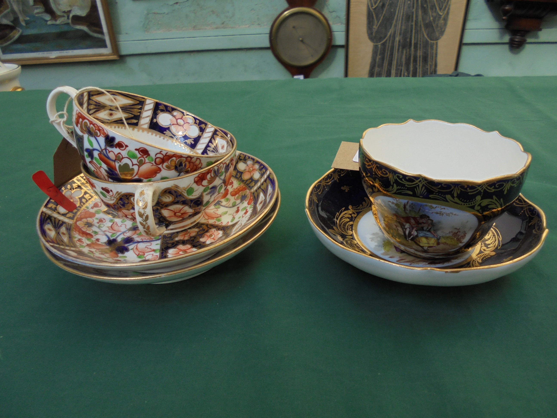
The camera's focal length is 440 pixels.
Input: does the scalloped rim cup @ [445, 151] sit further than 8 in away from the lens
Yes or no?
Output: Yes
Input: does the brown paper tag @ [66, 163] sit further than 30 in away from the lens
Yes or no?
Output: No
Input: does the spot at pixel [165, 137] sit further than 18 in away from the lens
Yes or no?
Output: No
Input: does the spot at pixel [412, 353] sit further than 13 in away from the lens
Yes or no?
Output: No
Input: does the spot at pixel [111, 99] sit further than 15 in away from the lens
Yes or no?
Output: No
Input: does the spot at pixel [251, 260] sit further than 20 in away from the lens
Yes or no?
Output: No
